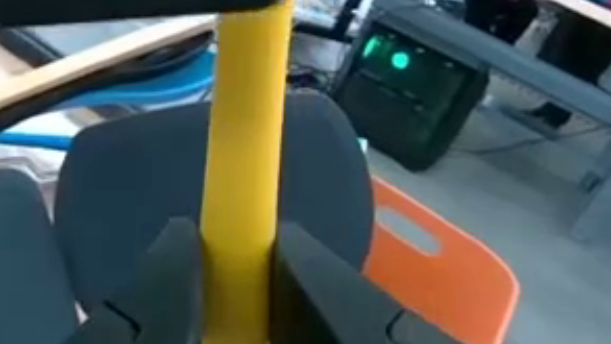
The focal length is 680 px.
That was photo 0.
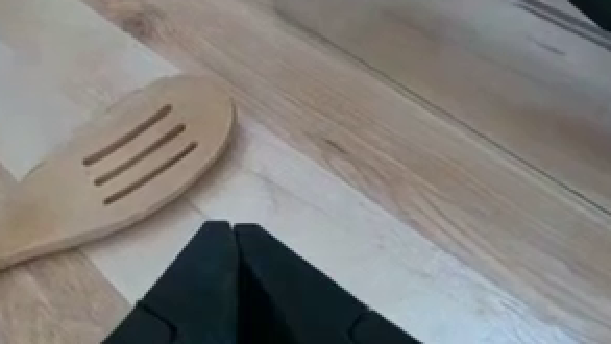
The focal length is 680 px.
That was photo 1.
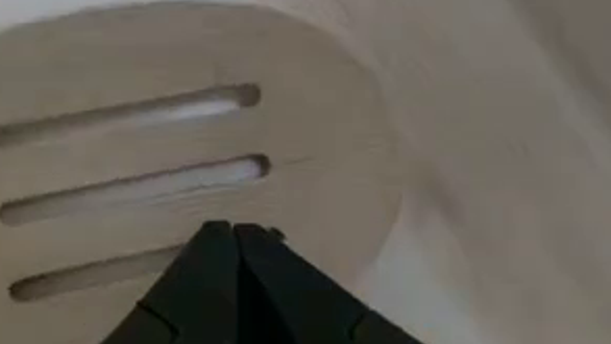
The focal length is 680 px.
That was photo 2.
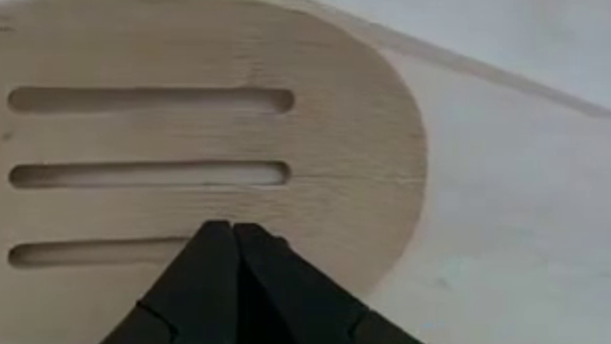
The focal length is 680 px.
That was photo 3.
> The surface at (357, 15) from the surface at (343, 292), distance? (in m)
approximately 0.05 metres
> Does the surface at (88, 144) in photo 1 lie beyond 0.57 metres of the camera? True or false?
false
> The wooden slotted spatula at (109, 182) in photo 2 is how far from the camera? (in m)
approximately 0.11 metres
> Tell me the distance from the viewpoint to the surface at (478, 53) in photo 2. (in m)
approximately 0.13 metres
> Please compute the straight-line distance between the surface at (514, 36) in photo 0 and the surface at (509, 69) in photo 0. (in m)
approximately 0.46 metres
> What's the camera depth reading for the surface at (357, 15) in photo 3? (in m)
approximately 0.12 metres
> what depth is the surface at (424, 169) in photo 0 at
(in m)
approximately 3.03 metres
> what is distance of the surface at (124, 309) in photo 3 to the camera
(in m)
approximately 0.11 metres
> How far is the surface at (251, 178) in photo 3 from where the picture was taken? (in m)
approximately 0.11 metres
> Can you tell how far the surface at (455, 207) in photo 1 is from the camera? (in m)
approximately 0.25 metres
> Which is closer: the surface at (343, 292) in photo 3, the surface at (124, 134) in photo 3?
the surface at (343, 292) in photo 3
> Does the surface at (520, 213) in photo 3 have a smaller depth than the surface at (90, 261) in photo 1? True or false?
true
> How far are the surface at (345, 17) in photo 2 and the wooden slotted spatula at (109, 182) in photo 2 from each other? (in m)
approximately 0.05 metres
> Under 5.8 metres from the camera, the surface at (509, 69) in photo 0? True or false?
true
